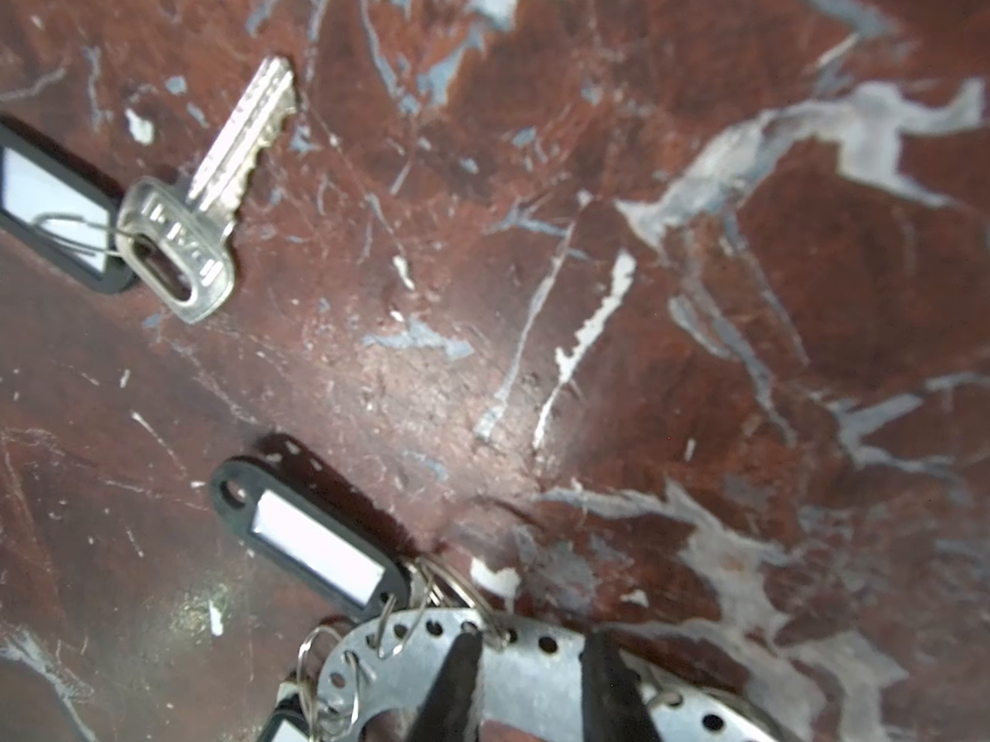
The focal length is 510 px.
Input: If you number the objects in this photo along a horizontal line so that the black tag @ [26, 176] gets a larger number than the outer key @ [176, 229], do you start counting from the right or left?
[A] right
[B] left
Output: [A]
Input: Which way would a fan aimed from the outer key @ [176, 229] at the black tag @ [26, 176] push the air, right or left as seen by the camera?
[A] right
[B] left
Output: [B]
